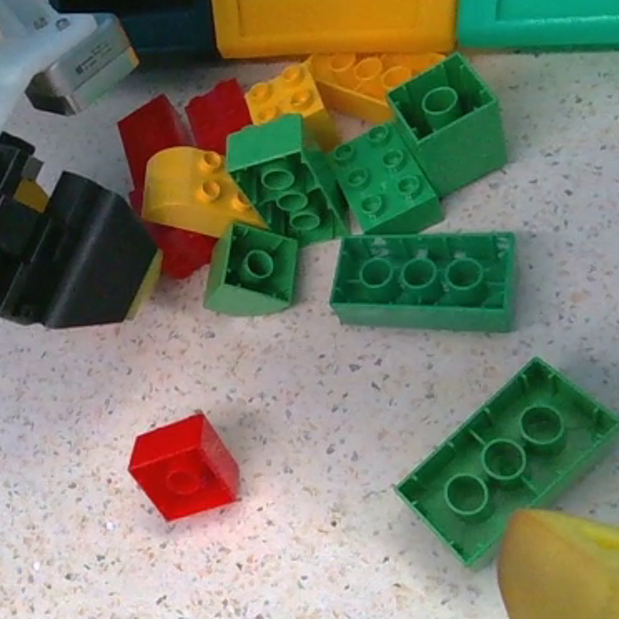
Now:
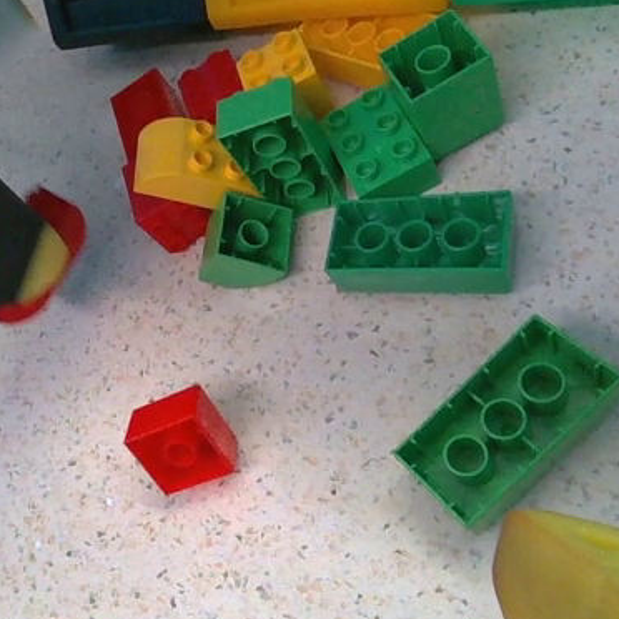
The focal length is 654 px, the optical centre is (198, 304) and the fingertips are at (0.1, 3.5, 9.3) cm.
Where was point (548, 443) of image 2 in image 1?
[546, 485]
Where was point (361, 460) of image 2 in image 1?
[362, 492]
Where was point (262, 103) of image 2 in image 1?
[272, 139]
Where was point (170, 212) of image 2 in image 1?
[176, 239]
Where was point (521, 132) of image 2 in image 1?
[523, 173]
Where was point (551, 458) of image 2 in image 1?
[549, 498]
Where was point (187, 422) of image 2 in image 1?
[192, 451]
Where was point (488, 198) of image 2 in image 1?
[491, 239]
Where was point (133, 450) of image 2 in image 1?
[136, 475]
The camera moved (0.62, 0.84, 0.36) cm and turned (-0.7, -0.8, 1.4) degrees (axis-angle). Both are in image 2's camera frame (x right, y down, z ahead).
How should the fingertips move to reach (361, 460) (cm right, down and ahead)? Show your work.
Match in image 1: (362, 492)
Lens distortion: small
Corrected for the turn = (362, 492) rotated by (0.7, 0.8, -1.4) degrees = (376, 480)
Disparity in y = 480 - 460 = 20 px
Pixels from centre = 480 - 304 = 176 px
Depth = (focal length * move down - pixels from centre * move ahead) / disparity = (654 * 0.84 - 176 * 0.36) / 20 = (549.36 - 63.36) / 20 = 486 / 20 = 24.3 cm
Right of the camera = (x - centre x) * depth / focal length = (361 - 198) * 24.3 / 654 = 6.1 cm
Down from the camera = (y - centre y) * depth / focal length = (460 - 304) * 24.3 / 654 = 5.8 cm
From the fingertips = (right, down, depth) - fingertips = (6.1, 5.8, 24.3) - (0.1, 3.5, 9.3) = (6.0, 2.3, 15.0) cm
Between the fingers? no
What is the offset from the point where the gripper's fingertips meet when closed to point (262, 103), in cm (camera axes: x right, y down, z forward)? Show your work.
Match in image 1: (272, 139)
Lens distortion: small
Corrected for the turn = (272, 139) rotated by (0.7, 0.8, -1.4) degrees = (277, 128)
Disparity in y = 128 - 103 = 25 px
Pixels from centre = 128 - 304 = -176 px
Depth = (focal length * move down - pixels from centre * move ahead) / disparity = (654 * 0.84 - (-176) * 0.36) / 25 = (549.36 - (-63.36)) / 25 = 612.72 / 25 = 24.5 cm
Right of the camera = (x - centre x) * depth / focal length = (262 - 198) * 24.5 / 654 = 2.4 cm
Down from the camera = (y - centre y) * depth / focal length = (103 - 304) * 24.5 / 654 = -7.5 cm
From the fingertips = (right, down, depth) - fingertips = (2.4, -7.5, 24.5) - (0.1, 3.5, 9.3) = (2.3, -11.0, 15.2) cm
Between the fingers? no
